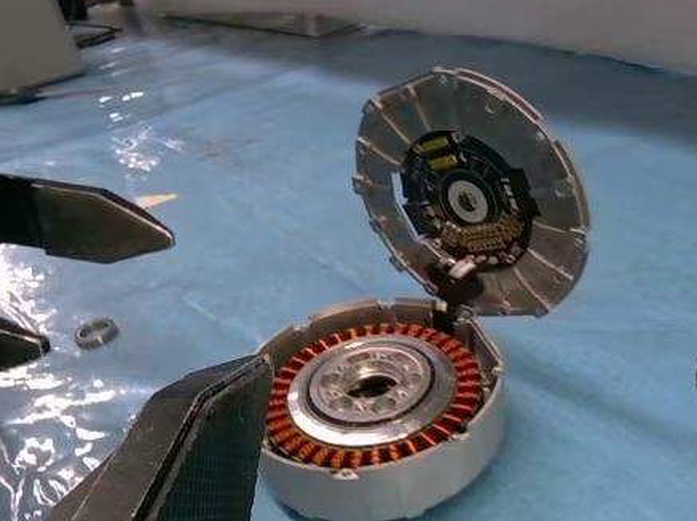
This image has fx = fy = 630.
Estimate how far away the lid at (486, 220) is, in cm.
20.3
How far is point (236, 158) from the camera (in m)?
0.528
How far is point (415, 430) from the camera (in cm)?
19.7
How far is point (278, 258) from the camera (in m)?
0.374
